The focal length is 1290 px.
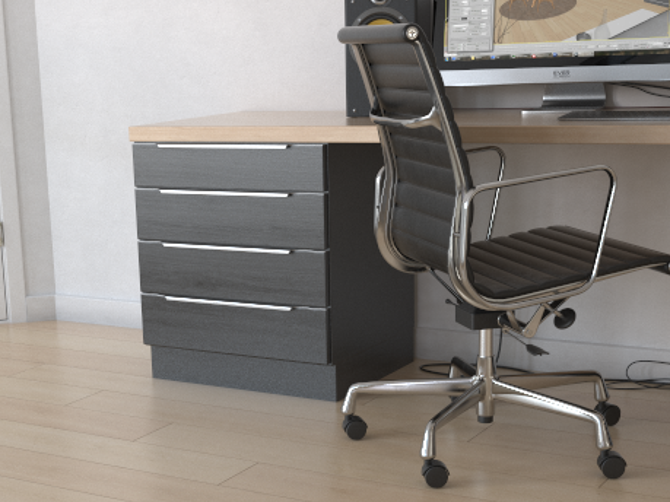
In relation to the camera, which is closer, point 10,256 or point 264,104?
point 264,104

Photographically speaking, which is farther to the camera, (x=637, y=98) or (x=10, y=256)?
(x=10, y=256)

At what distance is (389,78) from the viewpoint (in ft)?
9.96

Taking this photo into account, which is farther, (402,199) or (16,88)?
(16,88)

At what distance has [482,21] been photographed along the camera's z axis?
3.59 m

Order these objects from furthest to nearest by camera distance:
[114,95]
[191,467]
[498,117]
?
[114,95], [498,117], [191,467]

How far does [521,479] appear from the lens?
2913 millimetres

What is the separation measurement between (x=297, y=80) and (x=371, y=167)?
1.90 feet

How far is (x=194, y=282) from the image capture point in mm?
3658

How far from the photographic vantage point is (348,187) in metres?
3.52

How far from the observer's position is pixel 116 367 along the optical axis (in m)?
3.98

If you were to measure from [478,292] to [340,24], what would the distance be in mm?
1422

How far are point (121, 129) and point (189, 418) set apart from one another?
4.51 ft

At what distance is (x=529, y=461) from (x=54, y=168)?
89.5 inches

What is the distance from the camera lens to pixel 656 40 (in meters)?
3.42

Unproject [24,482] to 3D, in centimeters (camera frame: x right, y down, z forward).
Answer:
(-72, 53, 292)

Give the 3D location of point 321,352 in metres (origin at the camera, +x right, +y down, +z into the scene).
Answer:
(-0.04, 0.27, 3.50)

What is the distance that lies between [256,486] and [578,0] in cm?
154

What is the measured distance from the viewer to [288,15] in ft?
13.3

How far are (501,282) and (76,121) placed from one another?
6.91 feet

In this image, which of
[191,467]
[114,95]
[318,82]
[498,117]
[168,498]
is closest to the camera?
[168,498]

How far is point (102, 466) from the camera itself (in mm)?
3029

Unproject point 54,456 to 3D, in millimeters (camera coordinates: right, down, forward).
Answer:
(-687, 502, 3111)
